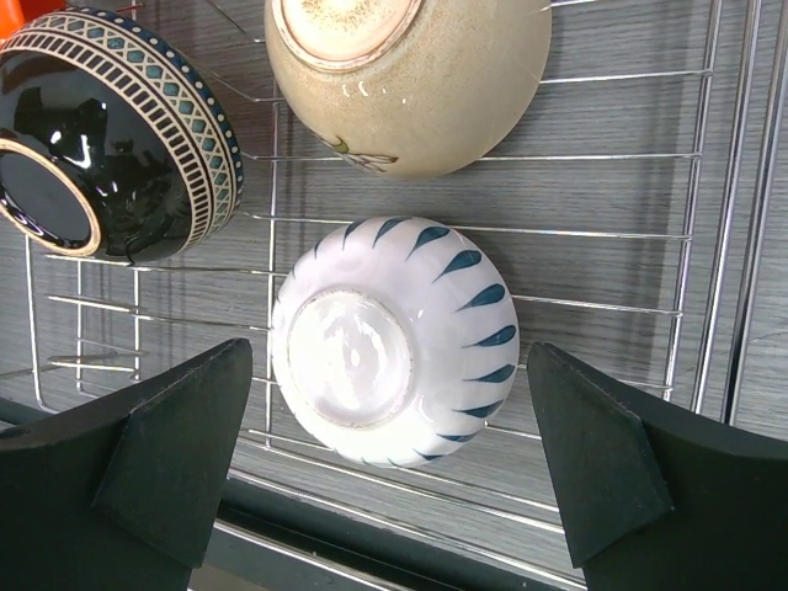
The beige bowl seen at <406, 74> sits 9.3 cm from the gripper's fingertips.
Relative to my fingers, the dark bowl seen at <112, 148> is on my left.
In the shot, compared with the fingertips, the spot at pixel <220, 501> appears lower.
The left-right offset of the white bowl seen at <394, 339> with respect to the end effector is 0.2 cm right.
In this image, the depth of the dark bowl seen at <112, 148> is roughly 18.0 cm.
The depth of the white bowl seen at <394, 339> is 17.4 cm.
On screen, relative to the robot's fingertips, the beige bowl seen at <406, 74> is higher.
